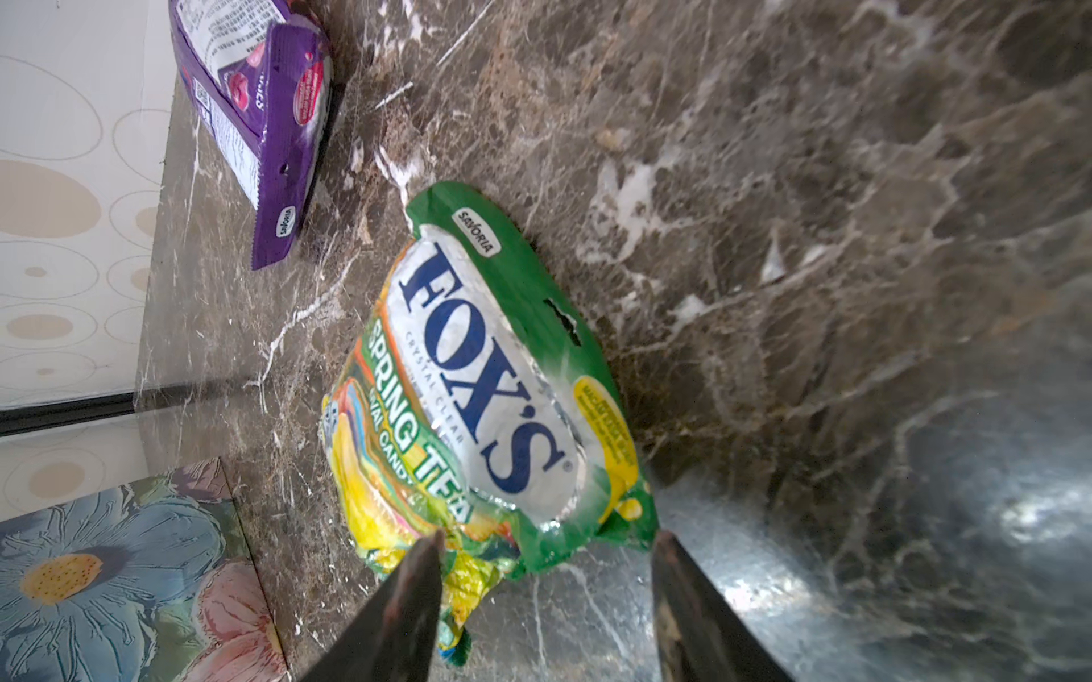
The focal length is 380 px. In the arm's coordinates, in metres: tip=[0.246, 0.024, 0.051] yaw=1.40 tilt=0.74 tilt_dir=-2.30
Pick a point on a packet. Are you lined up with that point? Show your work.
Packet: at (475, 432)
Going straight down, the gripper lands at: (550, 547)
Error right in the image ≈ -0.021 m
Error up in the image ≈ 0.026 m
Image right, in the arm's axes = (cos(yaw), sin(yaw)) = (cos(1.40), sin(1.40)) = (0.170, 0.985)
Image up, in the arm's axes = (-sin(yaw), cos(yaw)) = (-0.985, 0.170)
Move = error right * image right + error up * image up = -0.021 * (0.170, 0.985) + 0.026 * (-0.985, 0.170) = (-0.029, -0.016) m
Target = tip + move = (0.246, 0.024) + (-0.029, -0.016) = (0.217, 0.008) m
Length of the move = sqrt((-0.029)^2 + (-0.016)^2) = 0.033 m
Lined up (within 0.02 m)? 0.033 >= 0.02, so no
